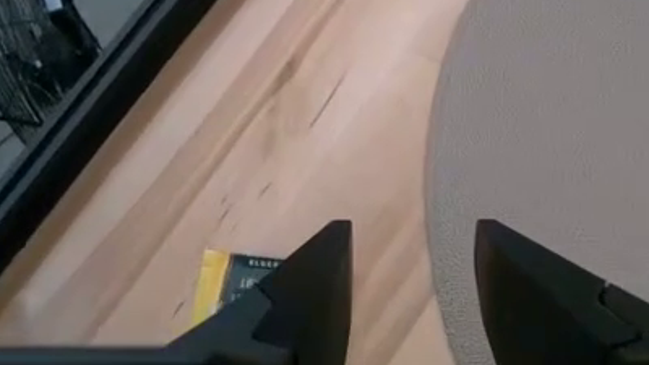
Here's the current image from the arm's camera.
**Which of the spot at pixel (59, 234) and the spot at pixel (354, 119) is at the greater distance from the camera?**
the spot at pixel (59, 234)

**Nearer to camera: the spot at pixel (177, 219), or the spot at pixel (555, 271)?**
the spot at pixel (555, 271)

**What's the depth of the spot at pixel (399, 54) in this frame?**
22.3 cm

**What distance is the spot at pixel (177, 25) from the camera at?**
26.4 cm

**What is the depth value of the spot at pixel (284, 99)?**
23.6 cm

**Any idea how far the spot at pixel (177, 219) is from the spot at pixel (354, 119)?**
8.9 cm

